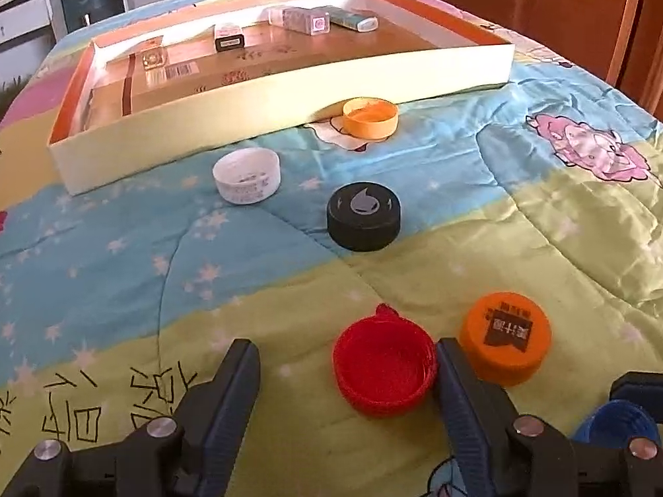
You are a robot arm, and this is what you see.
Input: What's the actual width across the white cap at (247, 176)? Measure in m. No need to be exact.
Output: 0.03 meters.
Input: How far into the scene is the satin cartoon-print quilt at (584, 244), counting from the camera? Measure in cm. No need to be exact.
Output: 16 centimeters.
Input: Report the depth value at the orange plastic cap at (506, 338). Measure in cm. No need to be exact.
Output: 12 centimeters.
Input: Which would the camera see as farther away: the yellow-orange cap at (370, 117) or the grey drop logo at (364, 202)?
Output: The yellow-orange cap.
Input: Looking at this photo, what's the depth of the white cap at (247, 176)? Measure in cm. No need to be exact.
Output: 17 centimeters.
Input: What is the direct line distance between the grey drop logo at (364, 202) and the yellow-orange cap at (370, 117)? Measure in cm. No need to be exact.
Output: 8 centimeters.
